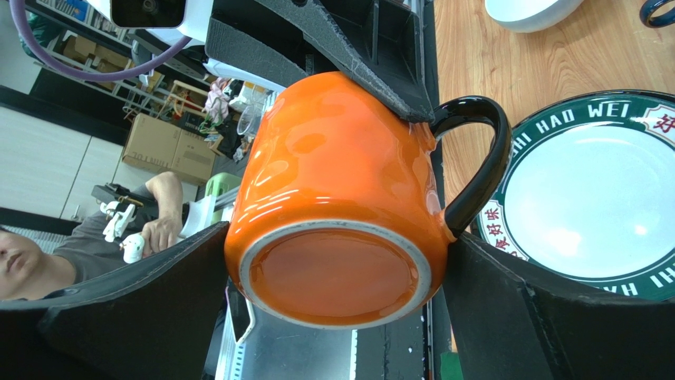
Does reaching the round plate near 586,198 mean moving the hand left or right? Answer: Right.
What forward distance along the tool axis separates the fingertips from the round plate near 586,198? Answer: About 12 centimeters.
